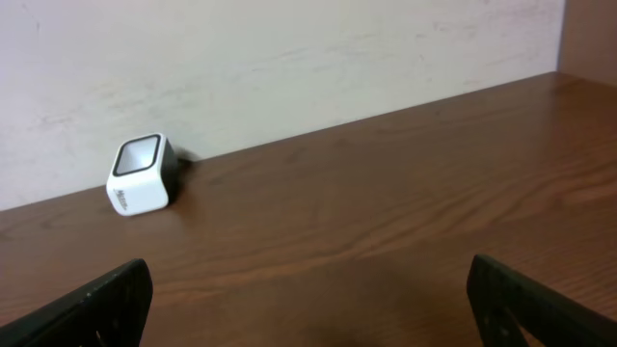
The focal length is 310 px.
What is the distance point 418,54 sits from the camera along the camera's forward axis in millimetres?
547

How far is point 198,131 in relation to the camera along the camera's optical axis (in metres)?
0.578

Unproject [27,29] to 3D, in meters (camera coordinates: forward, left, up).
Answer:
(0.477, 0.427, 0.219)

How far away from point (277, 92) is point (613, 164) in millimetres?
465

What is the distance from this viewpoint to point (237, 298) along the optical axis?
11.92 inches

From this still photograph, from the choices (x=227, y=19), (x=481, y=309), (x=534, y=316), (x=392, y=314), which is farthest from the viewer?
(x=227, y=19)

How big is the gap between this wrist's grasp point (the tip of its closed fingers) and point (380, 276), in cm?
21.3

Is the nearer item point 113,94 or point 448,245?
point 448,245

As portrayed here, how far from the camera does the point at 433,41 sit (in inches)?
21.20

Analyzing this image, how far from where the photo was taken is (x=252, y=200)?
1.456ft

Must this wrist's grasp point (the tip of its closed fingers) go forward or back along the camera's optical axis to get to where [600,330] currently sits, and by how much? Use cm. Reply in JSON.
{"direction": "back", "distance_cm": 3.9}

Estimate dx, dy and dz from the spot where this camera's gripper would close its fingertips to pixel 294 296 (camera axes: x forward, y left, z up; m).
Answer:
(0.195, 0.010, -0.080)

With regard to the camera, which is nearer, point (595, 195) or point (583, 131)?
point (595, 195)

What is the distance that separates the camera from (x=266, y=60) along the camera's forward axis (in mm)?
528

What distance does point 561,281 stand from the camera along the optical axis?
0.243 m

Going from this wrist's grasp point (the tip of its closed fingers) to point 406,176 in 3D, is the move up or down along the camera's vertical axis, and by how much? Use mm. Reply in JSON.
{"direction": "up", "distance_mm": 29}

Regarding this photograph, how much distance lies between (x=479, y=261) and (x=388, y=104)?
530mm

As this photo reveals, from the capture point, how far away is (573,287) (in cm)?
23.8

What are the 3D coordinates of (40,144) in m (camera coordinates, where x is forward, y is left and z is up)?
(0.564, 0.482, 0.051)

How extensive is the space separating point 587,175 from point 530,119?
0.153 metres

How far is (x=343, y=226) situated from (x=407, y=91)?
33.9 cm

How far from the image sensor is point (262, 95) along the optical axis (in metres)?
0.556

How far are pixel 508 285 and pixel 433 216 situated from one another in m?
0.276

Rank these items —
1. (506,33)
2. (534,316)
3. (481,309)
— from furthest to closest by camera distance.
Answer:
(506,33) > (481,309) > (534,316)

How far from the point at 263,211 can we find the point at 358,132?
23.7 cm

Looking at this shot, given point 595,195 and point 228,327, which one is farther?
point 595,195

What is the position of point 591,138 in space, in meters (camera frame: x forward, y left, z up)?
(0.390, -0.360, 0.043)
